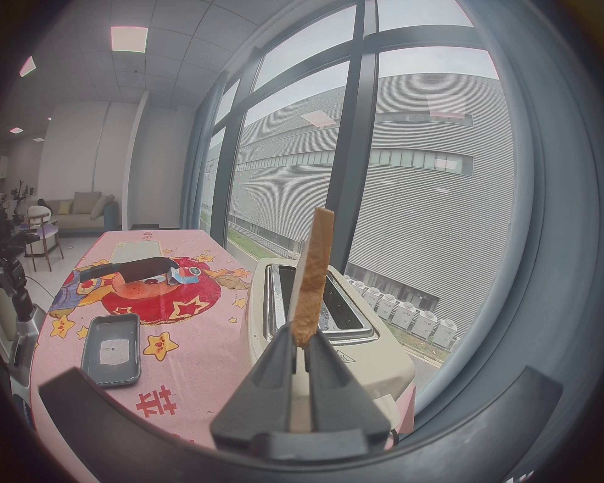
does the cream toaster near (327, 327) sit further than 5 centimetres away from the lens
Yep.

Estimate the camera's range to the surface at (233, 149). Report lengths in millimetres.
1576 millimetres.

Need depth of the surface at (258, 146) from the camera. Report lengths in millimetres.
1232 millimetres.

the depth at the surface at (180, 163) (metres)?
2.881 metres.

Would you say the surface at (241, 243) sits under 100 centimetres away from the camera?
Nope.

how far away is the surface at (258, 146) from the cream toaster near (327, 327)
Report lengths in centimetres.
145.7 centimetres.

